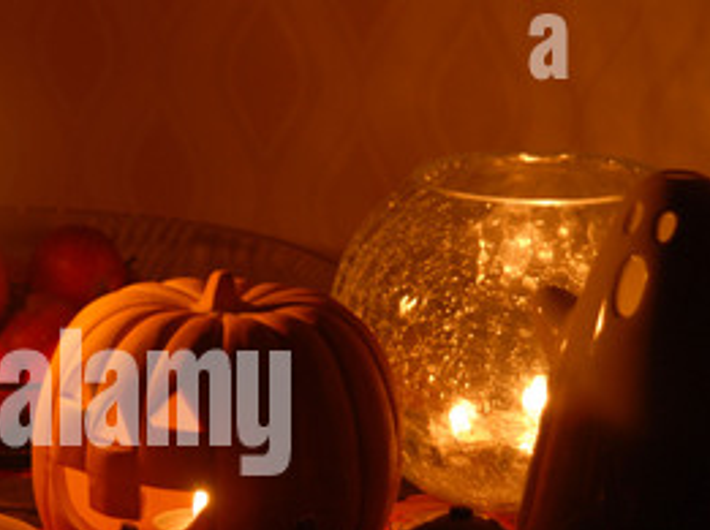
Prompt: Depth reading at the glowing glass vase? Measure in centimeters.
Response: 148

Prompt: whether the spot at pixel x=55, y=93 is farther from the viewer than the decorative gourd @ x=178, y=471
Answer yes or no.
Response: Yes.

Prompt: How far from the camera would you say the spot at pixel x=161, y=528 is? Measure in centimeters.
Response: 139

